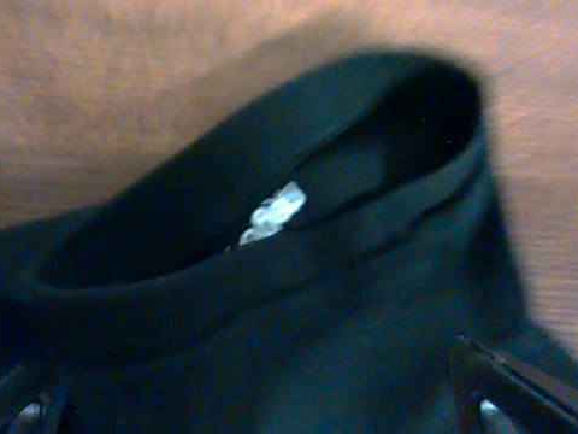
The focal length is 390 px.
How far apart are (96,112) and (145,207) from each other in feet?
0.111

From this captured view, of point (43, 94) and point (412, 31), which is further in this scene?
point (412, 31)

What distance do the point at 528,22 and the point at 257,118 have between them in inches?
4.51

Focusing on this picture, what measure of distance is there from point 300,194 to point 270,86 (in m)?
0.037

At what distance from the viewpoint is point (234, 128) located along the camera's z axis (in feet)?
0.382

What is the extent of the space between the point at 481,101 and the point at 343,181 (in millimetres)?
56

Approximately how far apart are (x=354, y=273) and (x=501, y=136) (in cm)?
7.6

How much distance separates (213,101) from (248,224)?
40 millimetres

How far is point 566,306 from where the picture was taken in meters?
0.153

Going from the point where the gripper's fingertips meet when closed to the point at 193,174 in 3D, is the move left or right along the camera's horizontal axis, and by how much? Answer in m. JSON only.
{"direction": "left", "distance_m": 0.021}

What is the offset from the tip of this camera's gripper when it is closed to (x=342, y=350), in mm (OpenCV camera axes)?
(25, 10, 34)

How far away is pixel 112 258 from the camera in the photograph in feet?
0.350

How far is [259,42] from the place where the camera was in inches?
4.99

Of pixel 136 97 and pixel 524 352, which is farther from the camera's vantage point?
pixel 524 352

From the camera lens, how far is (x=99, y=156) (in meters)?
0.113

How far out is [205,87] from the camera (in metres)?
0.122

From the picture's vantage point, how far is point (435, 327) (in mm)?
138

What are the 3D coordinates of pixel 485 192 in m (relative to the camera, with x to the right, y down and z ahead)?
(0.069, -0.009, 0.142)

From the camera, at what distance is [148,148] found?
117 millimetres

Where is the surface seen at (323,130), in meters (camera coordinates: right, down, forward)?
(0.011, -0.027, 0.125)

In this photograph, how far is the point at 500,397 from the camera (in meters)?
0.079

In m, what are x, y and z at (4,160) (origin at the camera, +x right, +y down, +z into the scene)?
(-0.082, -0.016, 0.107)

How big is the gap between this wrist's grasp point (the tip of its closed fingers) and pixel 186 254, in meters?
0.039

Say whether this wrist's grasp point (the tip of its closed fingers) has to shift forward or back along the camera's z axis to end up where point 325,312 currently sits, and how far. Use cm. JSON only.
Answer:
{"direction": "forward", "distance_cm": 3.3}
